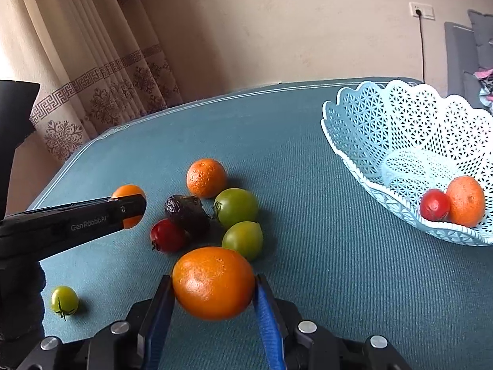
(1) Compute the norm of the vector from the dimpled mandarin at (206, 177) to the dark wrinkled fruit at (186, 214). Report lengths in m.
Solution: Around 0.050 m
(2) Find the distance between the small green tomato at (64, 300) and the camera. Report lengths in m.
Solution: Around 0.185 m
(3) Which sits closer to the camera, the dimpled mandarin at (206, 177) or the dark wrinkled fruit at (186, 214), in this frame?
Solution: The dark wrinkled fruit
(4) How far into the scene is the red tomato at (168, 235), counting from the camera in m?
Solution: Around 0.196 m
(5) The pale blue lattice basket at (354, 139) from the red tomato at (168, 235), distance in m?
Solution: Around 0.189 m
